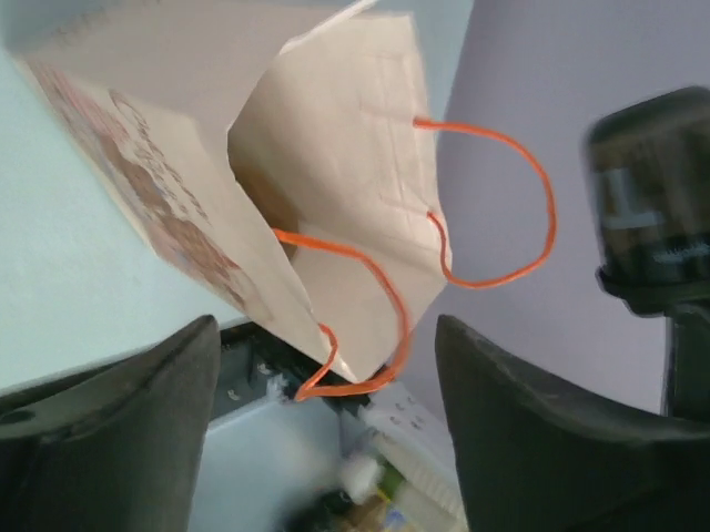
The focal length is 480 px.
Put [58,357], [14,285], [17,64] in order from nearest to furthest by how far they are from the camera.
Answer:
1. [17,64]
2. [14,285]
3. [58,357]

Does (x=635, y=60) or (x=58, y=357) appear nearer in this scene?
(x=58, y=357)

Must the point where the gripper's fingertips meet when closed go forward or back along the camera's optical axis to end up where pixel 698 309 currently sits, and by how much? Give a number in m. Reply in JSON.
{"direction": "forward", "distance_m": 0.091}

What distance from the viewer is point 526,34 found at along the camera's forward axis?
2.404 ft

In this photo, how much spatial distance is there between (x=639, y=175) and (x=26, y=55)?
39.8cm

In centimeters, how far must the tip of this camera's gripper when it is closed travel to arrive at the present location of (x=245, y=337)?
50.2

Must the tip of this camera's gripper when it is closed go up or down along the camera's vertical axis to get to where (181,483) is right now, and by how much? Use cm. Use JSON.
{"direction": "down", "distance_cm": 3.3}

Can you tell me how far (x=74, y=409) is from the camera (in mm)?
74

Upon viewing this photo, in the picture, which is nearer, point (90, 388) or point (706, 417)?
point (90, 388)

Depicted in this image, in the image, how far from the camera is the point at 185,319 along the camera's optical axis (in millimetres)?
540

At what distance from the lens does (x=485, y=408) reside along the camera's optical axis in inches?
4.04

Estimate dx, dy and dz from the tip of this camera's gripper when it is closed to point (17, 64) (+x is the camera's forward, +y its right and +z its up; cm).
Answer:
(17.8, -23.3, 16.3)

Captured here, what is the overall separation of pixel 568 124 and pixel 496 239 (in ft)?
0.690

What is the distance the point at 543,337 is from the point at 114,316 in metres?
0.650

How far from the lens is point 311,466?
0.918 metres

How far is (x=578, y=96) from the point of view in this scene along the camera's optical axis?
705 mm

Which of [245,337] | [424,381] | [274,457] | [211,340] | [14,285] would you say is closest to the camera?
[211,340]

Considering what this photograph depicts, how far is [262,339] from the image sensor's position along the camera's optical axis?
0.647 m

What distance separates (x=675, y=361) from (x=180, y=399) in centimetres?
25.5

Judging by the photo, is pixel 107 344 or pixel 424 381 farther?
pixel 424 381

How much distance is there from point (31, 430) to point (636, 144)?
27.1 centimetres

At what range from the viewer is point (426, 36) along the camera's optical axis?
65.8 centimetres

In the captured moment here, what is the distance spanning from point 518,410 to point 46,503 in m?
0.073

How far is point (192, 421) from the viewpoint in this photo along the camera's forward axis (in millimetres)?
118

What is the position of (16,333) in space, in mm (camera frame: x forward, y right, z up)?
(402, -299, -59)

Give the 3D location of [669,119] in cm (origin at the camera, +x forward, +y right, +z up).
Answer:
(23.8, 15.2, 7.1)

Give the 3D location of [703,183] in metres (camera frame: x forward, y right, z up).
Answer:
(0.231, 0.164, 0.039)
